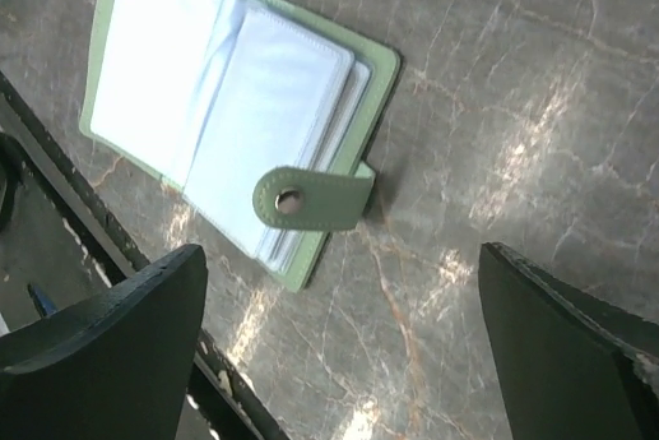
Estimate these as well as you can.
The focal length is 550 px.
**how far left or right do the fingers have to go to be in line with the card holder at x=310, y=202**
1.1 centimetres left

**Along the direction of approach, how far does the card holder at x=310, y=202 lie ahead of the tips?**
3.1 centimetres

